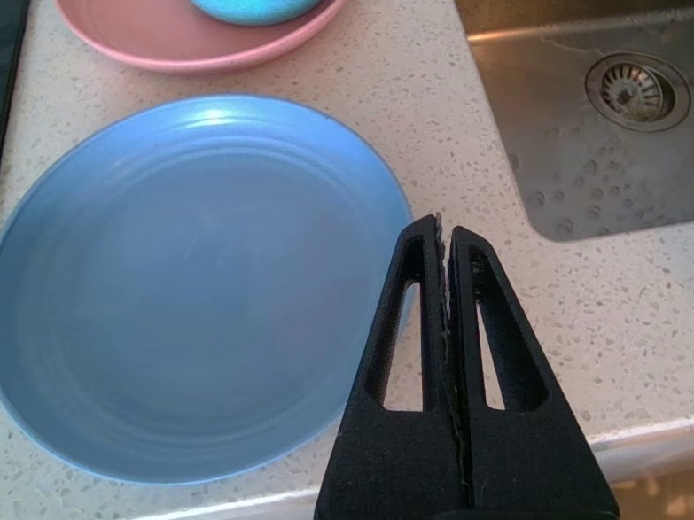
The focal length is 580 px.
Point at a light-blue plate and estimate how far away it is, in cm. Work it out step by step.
Location: (190, 261)
Endpoints: (114, 478), (251, 96)
Apparent size = √((251 − 114)² + (478 − 96)²) = 406 px
True size ≈ 20.3 cm
Distance = focal length × true size ÷ apparent size = 580 × 20.3 ÷ 406 = 29.0 cm
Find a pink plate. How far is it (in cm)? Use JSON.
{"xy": [127, 9], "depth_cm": 38.8}
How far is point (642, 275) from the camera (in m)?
0.298
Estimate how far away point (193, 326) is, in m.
0.285
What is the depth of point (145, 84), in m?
0.361
